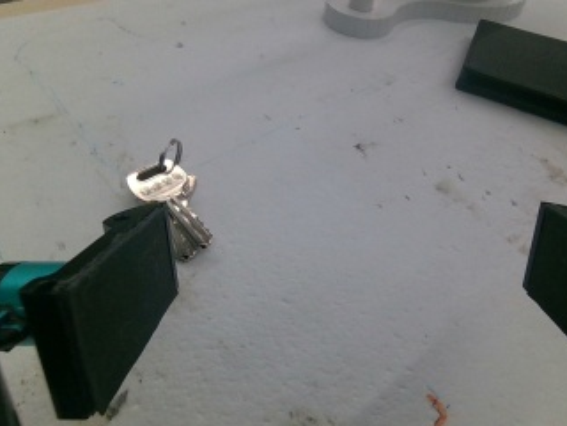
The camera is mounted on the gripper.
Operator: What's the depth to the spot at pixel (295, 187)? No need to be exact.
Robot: 0.20 m
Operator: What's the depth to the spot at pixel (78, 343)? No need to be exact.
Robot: 0.06 m
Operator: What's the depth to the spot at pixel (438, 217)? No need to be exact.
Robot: 0.19 m
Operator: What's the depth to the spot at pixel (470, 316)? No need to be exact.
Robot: 0.15 m
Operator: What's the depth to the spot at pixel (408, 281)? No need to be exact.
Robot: 0.16 m
